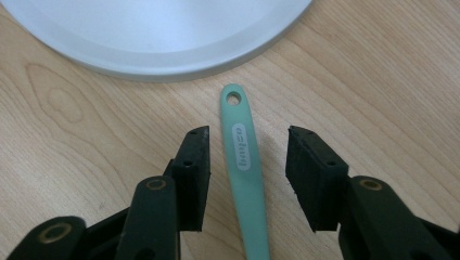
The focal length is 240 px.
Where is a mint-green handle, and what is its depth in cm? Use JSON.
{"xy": [239, 133], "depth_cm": 12.4}
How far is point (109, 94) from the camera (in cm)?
13.2
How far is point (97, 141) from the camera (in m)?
0.130
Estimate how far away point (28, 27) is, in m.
0.124
